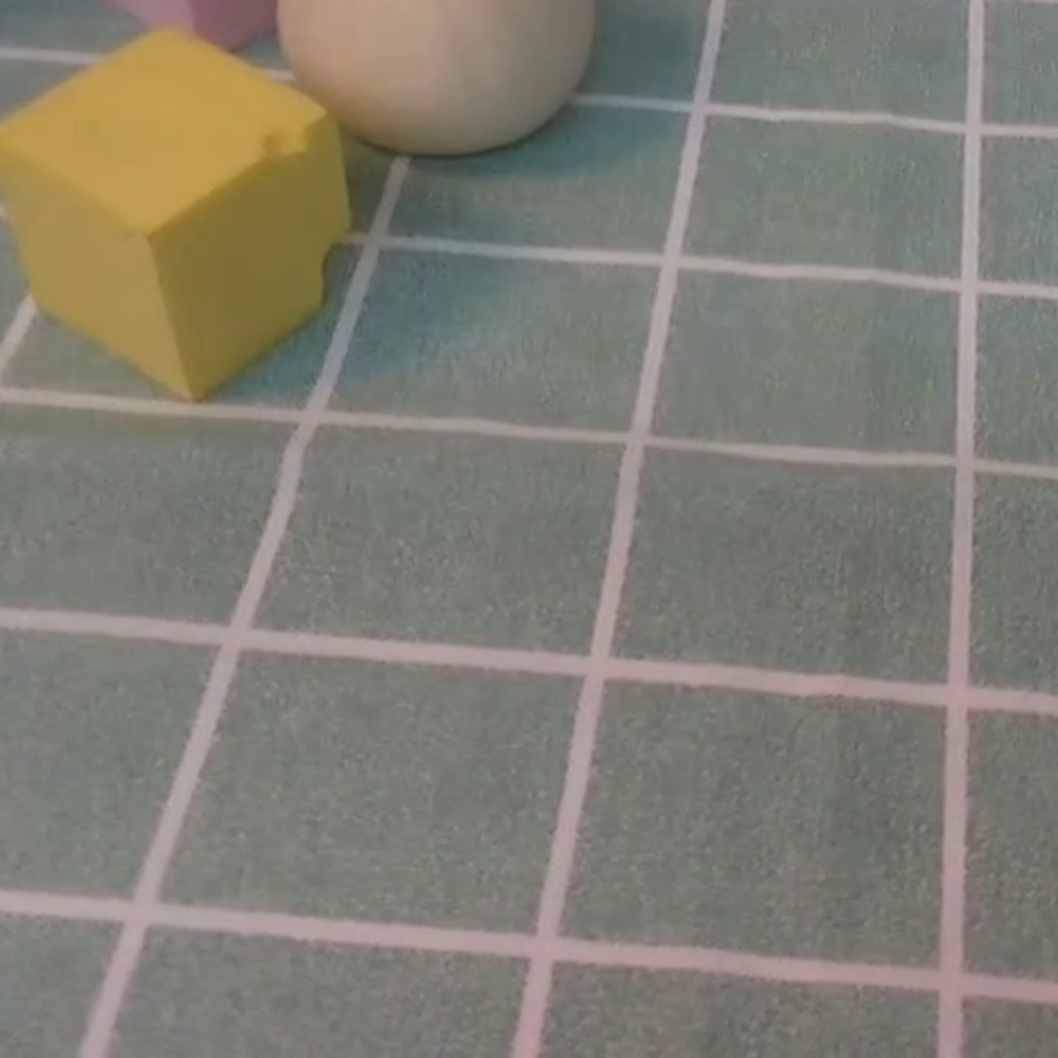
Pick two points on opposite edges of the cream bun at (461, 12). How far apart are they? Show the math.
Real size ≈ 5.2 cm
Edge pixels: (276, 12), (595, 12)
Size in pixels = 595 - 276 = 319 px
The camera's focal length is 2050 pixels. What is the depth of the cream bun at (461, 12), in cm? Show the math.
Distance = focal length × real size / size in pixels = 2050 × 5.2 / 319 = 33.4 cm
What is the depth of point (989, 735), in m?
0.270
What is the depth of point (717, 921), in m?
0.250
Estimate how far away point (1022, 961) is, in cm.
24.7
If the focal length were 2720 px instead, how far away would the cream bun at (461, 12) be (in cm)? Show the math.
Distance = focal length × real size / size in pixels = 2720 × 5.2 / 319 = 44.3 cm
